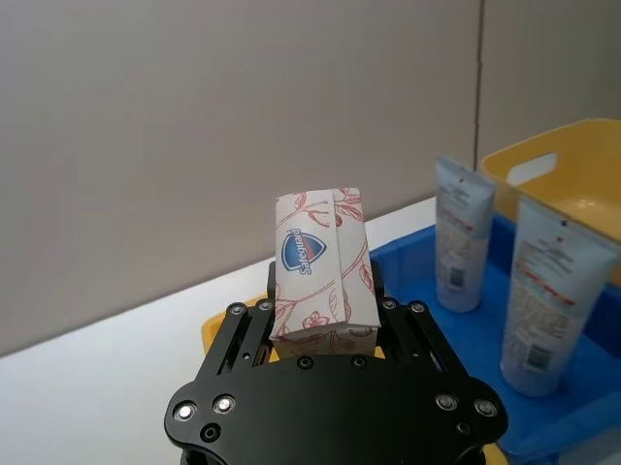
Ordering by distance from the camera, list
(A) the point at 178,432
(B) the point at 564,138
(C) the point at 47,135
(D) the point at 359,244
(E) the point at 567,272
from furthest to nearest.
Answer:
(B) the point at 564,138 > (C) the point at 47,135 > (E) the point at 567,272 > (D) the point at 359,244 > (A) the point at 178,432

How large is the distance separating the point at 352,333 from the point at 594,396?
13.25 inches

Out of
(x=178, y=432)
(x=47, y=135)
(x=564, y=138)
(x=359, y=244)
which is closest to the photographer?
(x=178, y=432)

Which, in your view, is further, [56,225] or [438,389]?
[56,225]

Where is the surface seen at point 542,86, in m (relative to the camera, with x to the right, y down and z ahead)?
(0.382, -0.240, 0.620)

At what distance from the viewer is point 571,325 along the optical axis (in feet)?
0.93

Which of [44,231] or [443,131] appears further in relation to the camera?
[443,131]

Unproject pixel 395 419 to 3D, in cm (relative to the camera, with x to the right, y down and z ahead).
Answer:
(2.3, 5.0, 10.1)

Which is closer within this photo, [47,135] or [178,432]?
[178,432]

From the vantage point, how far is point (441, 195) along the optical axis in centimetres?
37.9

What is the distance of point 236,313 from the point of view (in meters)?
0.15

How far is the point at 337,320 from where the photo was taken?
0.13 m

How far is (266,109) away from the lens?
45.9 centimetres

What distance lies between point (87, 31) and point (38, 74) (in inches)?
2.44

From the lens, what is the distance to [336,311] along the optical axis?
13.6 cm

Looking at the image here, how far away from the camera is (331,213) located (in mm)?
155

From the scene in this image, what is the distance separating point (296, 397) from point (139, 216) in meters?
0.42

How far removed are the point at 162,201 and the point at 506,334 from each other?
40.6 centimetres

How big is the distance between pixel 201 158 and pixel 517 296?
36.7 centimetres

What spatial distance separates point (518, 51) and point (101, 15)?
547 millimetres

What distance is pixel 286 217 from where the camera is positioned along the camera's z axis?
6.19 inches

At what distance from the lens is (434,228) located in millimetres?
465

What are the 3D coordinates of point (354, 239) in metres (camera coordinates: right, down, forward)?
(0.018, 0.003, 0.152)
